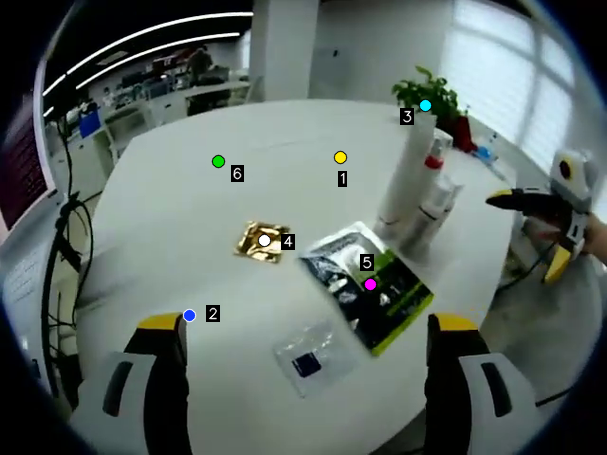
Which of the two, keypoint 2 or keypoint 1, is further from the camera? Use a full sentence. As for keypoint 2 and keypoint 1, the farther away is keypoint 1.
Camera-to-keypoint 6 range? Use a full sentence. Measured from the camera, keypoint 6 is 42.5 centimeters away.
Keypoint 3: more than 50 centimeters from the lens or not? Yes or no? Yes
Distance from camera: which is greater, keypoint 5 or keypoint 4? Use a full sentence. Of keypoint 5 and keypoint 4, the one with the larger depth is keypoint 4.
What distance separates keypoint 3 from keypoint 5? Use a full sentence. The vector from keypoint 3 to keypoint 5 has a length of 92.2 centimeters.
